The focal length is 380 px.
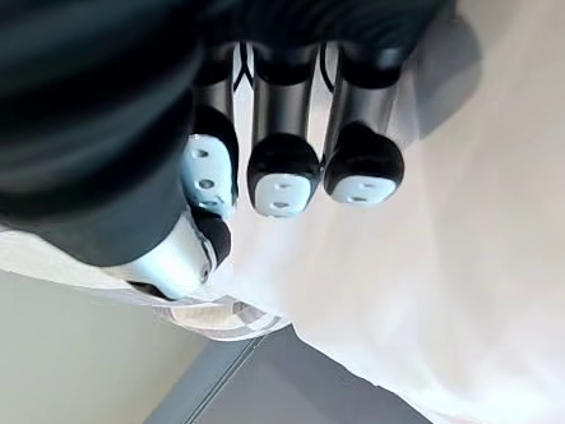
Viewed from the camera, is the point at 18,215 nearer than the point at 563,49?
Yes

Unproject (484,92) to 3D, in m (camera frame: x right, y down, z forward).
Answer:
(0.064, -0.038, 0.137)

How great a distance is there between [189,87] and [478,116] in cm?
11.1

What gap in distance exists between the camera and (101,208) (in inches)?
2.52

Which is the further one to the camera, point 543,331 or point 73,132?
point 543,331

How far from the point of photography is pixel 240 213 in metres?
0.220

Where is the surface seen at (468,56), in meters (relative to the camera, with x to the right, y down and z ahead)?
(0.057, -0.047, 0.133)

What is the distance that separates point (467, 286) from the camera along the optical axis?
0.173 metres

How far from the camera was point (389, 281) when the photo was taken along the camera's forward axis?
203mm

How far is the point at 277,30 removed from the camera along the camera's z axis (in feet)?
0.252

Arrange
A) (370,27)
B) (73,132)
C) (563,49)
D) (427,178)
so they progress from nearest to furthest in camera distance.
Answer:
(73,132)
(370,27)
(563,49)
(427,178)

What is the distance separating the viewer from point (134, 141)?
0.199ft

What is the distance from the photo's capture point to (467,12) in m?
0.125

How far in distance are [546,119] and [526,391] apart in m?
0.119

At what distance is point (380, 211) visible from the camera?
188 millimetres

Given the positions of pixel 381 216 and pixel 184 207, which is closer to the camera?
pixel 184 207

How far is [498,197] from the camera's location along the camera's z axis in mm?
149

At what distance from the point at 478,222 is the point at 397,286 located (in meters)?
0.057

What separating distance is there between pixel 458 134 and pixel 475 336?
0.092 meters

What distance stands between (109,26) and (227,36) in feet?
0.098

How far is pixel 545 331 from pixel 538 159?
0.070 metres

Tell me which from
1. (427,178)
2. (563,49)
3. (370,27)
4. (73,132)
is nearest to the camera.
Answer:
(73,132)

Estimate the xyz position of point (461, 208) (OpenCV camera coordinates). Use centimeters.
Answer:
(7.0, -0.1, 16.2)
